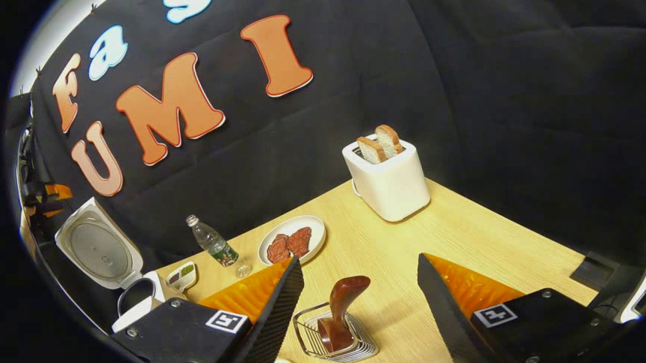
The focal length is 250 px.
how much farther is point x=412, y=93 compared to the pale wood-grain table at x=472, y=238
41.2 centimetres.

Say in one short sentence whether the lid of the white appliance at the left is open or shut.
The lid of the white appliance is open.

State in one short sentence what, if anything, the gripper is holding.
The gripper is not holding anything; its two fingers are apart.

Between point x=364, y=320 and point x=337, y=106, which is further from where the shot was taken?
Point x=337, y=106.

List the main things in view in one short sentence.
A white toaster with bread, a plate of dark reddish meat slices, a clear bottle, a small dish, a white appliance with a lid, a wire holder with a brown handle-like object, a wooden table, large letters on a black curtain and two gripper fingers are in view.

